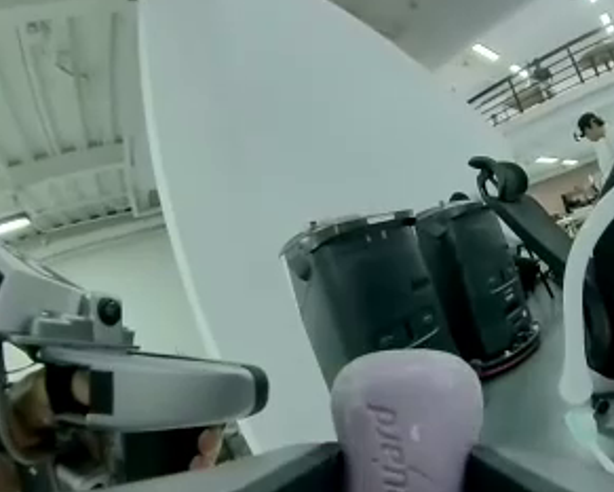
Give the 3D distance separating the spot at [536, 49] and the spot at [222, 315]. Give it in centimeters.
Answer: 707
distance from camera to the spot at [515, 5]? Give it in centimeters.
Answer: 432
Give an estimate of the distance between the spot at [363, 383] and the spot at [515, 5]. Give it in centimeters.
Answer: 708
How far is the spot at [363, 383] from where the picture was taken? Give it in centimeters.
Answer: 9
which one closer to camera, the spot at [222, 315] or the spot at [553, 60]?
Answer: spot at [222, 315]
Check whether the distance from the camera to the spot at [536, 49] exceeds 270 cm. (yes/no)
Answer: Yes.
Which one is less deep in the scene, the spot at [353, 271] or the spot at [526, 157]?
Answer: spot at [353, 271]
